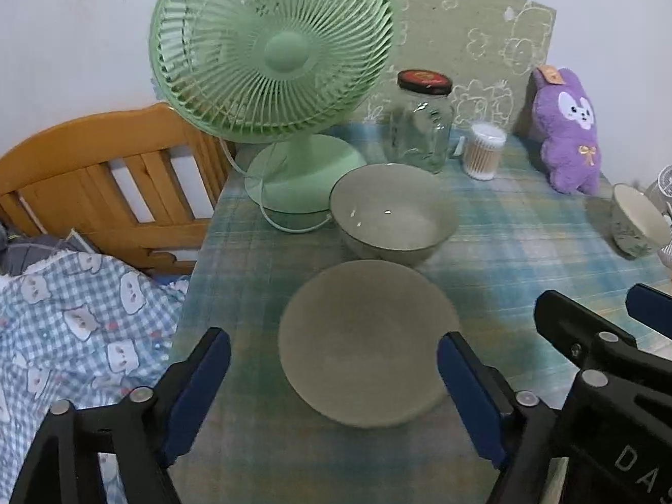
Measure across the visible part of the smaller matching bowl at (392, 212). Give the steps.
Physical size ≈ 12.2 cm
Edge pixels: (330, 202), (457, 223)
Size in the image = sqrt((457 - 330)^2 + (223 - 202)^2) = 129 px
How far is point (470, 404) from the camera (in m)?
0.082
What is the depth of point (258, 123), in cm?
25.4
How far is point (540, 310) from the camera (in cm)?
10.6
